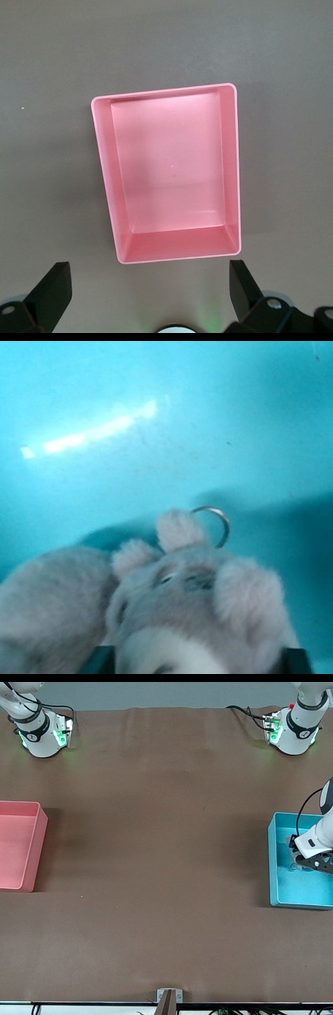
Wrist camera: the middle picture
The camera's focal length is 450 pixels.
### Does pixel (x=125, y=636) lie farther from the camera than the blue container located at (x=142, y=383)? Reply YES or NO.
NO

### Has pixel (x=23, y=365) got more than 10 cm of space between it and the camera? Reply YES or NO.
YES

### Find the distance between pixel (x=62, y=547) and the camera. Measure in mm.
235 mm

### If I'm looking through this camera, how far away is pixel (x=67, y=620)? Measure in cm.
20 cm

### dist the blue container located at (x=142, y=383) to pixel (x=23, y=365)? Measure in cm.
6 cm

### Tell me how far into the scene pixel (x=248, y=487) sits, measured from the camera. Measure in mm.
227 mm

